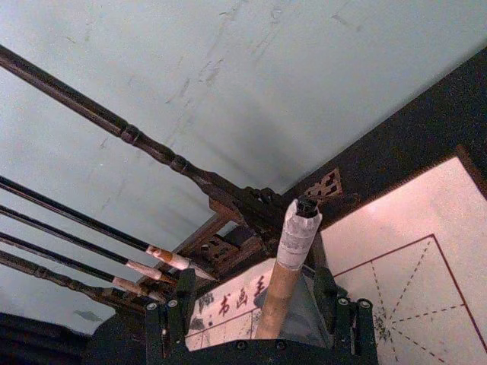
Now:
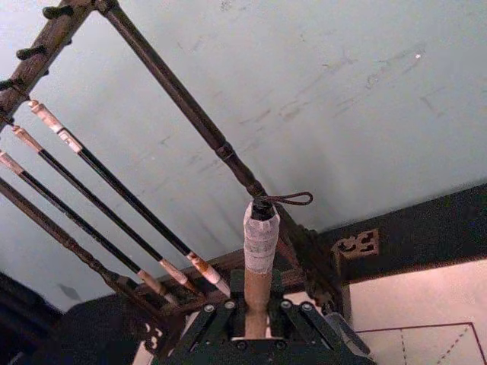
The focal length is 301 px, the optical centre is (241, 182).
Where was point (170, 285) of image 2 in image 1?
[150, 284]
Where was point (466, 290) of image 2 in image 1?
[424, 203]
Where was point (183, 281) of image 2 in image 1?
[158, 276]
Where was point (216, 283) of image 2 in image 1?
[186, 268]
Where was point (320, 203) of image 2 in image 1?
[280, 160]
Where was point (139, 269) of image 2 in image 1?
[113, 277]
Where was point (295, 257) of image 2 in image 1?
[245, 221]
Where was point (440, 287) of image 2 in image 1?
[401, 207]
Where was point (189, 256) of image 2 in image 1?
[149, 251]
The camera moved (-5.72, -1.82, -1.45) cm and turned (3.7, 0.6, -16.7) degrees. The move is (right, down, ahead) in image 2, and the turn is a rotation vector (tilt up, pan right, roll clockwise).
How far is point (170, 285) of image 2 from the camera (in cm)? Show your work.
Match in image 1: (150, 284)
Lens distortion: small
Without the rotation = (150, 284) rotated by (-3.7, -0.6, 16.7) degrees = (116, 274)
Parallax in x = 116 − 170 = -54 px
Pixels from centre = 116 − 241 = -125 px
Depth = (focal length × move right − pixels from centre × move ahead) ÷ parallax = (301 × (-5.72) − (-125) × (-1.45)) ÷ (-54) = (-1721.72 − 181.25) ÷ (-54) = -1902.97 ÷ (-54) = 35.2 cm
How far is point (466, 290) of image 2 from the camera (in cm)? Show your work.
Match in image 1: (424, 203)
Lens distortion: small
Without the rotation = (424, 203) rotated by (-3.7, -0.6, 16.7) degrees = (405, 274)
Parallax in x = 405 − 466 = -61 px
Pixels from centre = 405 − 241 = 164 px
Depth = (focal length × move right − pixels from centre × move ahead) ÷ parallax = (301 × (-5.72) − 164 × (-1.45)) ÷ (-61) = (-1721.72 − (-237.8)) ÷ (-61) = -1483.92 ÷ (-61) = 24.3 cm
